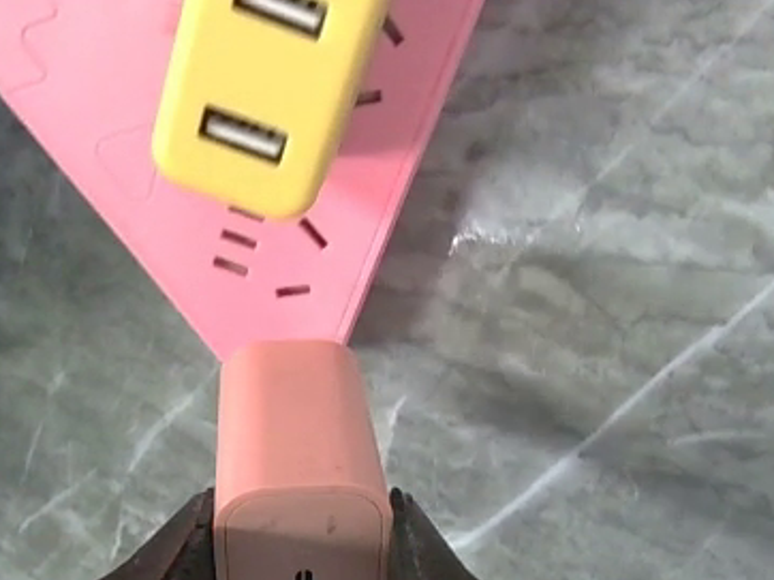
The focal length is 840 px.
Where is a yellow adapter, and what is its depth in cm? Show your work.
Pixel: (272, 52)
Endpoints: (177, 28), (363, 80)
Apparent size = √((363 - 177)² + (80 - 28)²) = 193 px
Physical size ≈ 2.7 cm
Distance from the camera = focal length × physical size / apparent size = 840 × 2.7 / 193 = 11.8 cm
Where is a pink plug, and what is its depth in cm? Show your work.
Pixel: (302, 523)
Endpoints: (217, 507), (390, 507)
Apparent size = 390 - 217 = 173 px
Physical size ≈ 2.5 cm
Distance from the camera = focal length × physical size / apparent size = 840 × 2.5 / 173 = 12.1 cm
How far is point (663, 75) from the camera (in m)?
0.163
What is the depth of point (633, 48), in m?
0.164
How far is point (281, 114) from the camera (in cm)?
11.9
